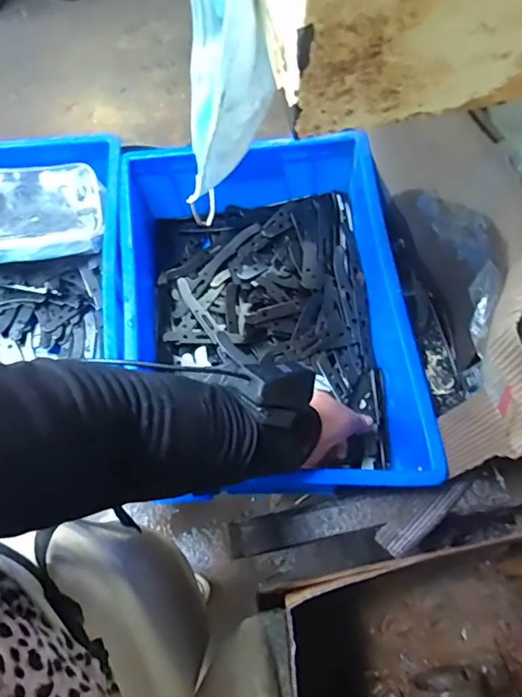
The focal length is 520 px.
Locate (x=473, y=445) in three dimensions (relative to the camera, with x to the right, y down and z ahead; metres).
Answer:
(0.188, 0.086, 0.465)

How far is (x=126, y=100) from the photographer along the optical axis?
1.598 metres

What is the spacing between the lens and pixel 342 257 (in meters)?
0.643

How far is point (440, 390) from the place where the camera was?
1.909 ft

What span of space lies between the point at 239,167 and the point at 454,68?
1.349 feet

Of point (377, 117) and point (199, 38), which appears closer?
point (377, 117)

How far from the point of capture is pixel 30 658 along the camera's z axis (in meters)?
0.198

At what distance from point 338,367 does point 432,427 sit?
0.449 feet

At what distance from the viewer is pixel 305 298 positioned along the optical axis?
63.1cm

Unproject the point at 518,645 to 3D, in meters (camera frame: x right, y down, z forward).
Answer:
(0.256, 0.295, 0.517)

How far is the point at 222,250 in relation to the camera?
66.9cm

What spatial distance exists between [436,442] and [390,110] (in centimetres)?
31.8

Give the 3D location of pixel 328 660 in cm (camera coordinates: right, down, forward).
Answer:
(7.0, 32.2, 52.8)

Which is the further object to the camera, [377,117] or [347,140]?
[347,140]

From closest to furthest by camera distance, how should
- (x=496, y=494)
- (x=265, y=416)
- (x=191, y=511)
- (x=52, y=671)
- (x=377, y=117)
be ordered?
1. (x=52, y=671)
2. (x=377, y=117)
3. (x=265, y=416)
4. (x=496, y=494)
5. (x=191, y=511)

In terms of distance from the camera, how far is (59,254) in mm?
636

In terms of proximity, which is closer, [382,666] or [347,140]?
[382,666]

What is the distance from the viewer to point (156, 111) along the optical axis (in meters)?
1.584

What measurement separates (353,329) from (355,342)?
0.017 m

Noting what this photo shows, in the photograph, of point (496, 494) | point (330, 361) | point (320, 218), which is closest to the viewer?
point (496, 494)

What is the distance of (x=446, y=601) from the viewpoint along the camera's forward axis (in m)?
0.550

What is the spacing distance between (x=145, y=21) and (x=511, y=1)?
182.3cm

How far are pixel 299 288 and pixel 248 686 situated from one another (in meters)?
0.421
